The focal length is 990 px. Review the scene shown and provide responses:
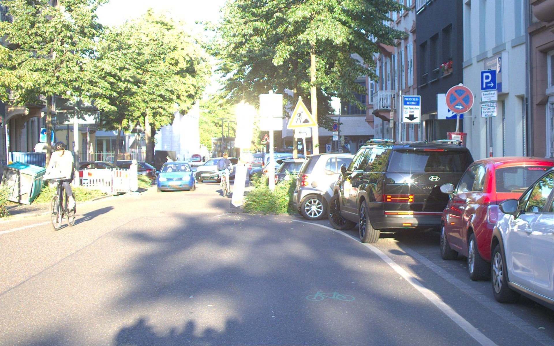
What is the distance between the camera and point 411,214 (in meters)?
15.6

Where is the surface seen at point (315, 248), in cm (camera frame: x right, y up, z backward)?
(66, -128, -1614)

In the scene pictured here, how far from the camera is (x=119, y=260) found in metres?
14.3

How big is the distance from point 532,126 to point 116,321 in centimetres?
1909

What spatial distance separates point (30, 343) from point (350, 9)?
66.4 ft

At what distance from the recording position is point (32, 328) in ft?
28.6

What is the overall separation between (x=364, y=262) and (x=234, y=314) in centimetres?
485

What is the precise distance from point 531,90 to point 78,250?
46.2 ft

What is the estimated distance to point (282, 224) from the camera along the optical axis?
21.3 meters

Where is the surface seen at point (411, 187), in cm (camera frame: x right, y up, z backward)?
(213, -28, -1544)

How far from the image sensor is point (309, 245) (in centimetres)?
1662

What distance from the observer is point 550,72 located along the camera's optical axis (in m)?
23.9

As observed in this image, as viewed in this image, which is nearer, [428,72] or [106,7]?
[106,7]

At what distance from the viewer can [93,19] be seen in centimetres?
3585

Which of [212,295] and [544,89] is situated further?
[544,89]

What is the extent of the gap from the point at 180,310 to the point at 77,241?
8.30 metres

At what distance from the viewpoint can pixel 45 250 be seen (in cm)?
1598

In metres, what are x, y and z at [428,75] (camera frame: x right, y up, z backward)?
(6.30, 3.84, -40.51)

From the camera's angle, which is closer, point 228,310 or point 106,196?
point 228,310

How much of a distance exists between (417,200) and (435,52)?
25.4 meters

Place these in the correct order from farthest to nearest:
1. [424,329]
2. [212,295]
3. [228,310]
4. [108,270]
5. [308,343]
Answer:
[108,270] → [212,295] → [228,310] → [424,329] → [308,343]

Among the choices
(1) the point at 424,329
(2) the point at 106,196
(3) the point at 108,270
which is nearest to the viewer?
(1) the point at 424,329

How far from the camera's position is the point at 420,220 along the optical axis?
51.4 feet
